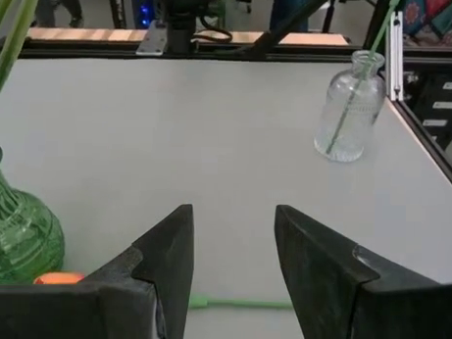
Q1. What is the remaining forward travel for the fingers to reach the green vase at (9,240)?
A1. approx. 9.7 centimetres

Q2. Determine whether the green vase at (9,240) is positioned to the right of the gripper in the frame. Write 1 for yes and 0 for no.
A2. 0

